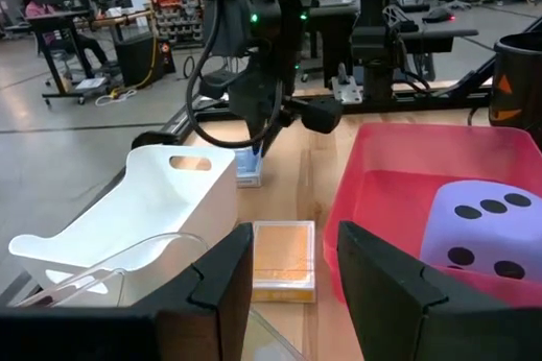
- required lateral move for the lilac die at 491,235: right
- viewer distance to the lilac die at 491,235 (centimetres): 22.7
